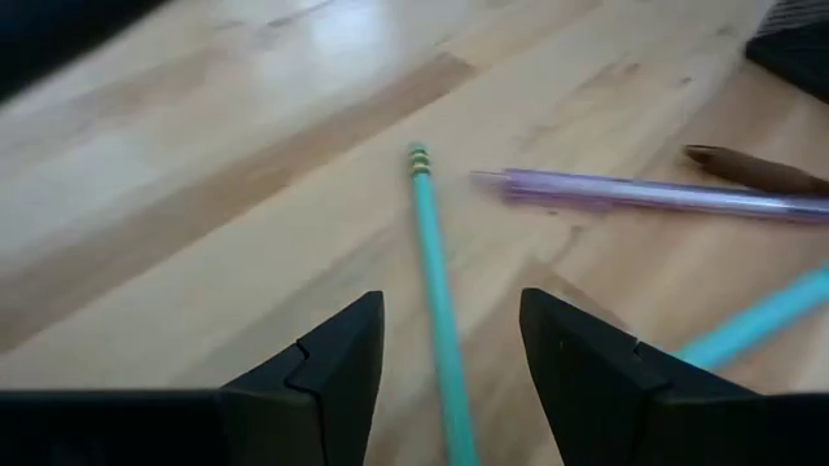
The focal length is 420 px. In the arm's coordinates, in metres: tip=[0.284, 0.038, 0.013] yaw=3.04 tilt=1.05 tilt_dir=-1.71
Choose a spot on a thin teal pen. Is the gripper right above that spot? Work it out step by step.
Thin teal pen: pixel (434, 291)
Where the gripper would land: (446, 352)
Gap right in the image ≈ -0.003 m
Gap up in the image ≈ 0.022 m
Image right, in the arm's axes = (cos(yaw), sin(yaw)) = (cos(3.04), sin(3.04)) = (-0.995, 0.101)
Image up, in the arm's axes = (-sin(yaw), cos(yaw)) = (-0.101, -0.995)
Move = gap right × image right + gap up × image up = -0.003 × (-0.995, 0.101) + 0.022 × (-0.101, -0.995) = (0.001, -0.022) m
Target = tip + move = (0.284, 0.038) + (0.001, -0.022) = (0.285, 0.016) m
Distance to move = √(0.001² + (-0.022)²) = 0.022 m
Lined up (within 0.02 m)? 0.022 ≥ 0.02, so no
